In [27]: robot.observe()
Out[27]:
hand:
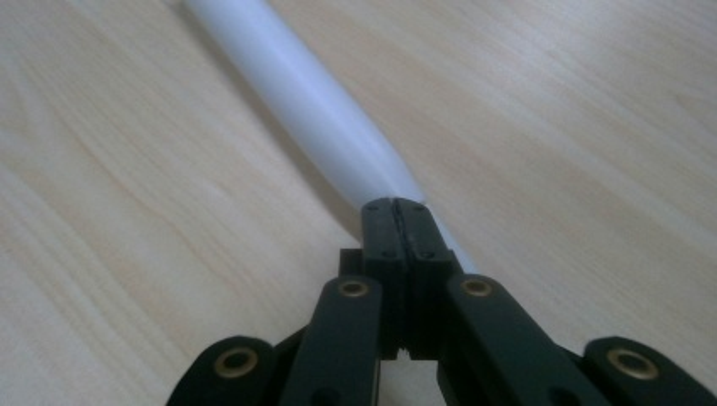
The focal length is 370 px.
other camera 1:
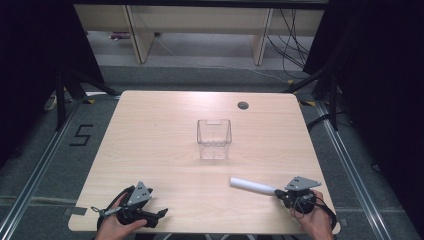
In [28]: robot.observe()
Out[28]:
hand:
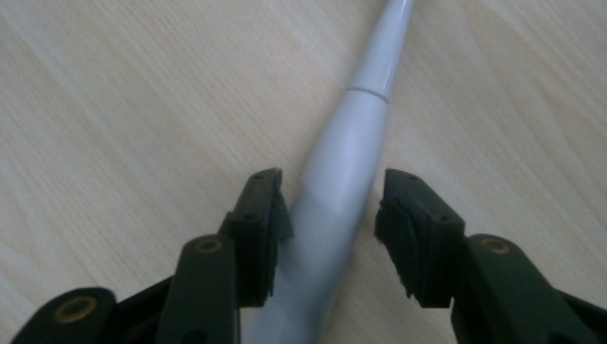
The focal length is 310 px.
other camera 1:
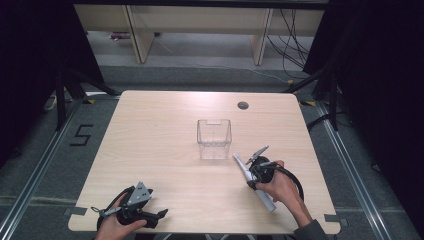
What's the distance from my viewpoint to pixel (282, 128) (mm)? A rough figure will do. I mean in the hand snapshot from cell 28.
125 mm

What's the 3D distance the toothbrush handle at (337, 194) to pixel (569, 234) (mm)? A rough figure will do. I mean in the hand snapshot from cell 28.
104 mm

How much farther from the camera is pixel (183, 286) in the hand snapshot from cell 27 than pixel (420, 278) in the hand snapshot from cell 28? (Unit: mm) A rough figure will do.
47 mm

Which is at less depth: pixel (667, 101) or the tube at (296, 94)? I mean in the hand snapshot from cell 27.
The tube at (296, 94)

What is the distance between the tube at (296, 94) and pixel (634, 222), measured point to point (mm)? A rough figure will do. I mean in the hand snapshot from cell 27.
133 mm

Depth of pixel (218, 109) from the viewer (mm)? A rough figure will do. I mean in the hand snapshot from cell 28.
124 mm

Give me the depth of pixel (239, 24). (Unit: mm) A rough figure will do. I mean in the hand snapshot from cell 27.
132 mm

